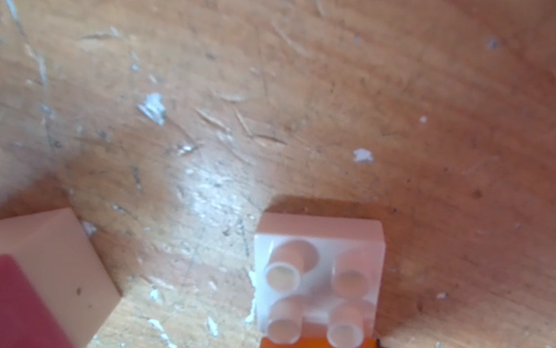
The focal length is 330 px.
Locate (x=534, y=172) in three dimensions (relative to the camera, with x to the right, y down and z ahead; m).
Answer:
(0.062, 0.000, 0.072)

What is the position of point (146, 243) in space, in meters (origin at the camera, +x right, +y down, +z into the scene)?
(-0.037, 0.019, 0.101)

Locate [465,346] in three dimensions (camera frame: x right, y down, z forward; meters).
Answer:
(0.059, 0.050, 0.096)

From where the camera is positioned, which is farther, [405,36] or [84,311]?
[84,311]

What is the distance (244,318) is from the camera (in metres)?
0.106

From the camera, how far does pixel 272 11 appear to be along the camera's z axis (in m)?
0.070

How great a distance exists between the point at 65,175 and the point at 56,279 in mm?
25

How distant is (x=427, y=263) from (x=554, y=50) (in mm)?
55

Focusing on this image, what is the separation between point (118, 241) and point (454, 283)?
0.318ft

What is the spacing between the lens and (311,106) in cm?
7.6

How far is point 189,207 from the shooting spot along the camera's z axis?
0.093 m

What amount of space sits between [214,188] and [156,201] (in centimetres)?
1.7

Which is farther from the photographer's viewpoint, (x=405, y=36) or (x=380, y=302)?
(x=380, y=302)

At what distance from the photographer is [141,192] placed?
0.094 m

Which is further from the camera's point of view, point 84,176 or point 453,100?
point 84,176

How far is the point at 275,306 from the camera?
0.087 meters

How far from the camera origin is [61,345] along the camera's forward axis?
8.9cm

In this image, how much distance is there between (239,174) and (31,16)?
0.180ft

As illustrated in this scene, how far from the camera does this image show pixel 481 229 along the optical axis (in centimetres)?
8.0

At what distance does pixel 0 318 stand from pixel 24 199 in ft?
0.113

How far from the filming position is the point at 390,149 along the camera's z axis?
0.077 m
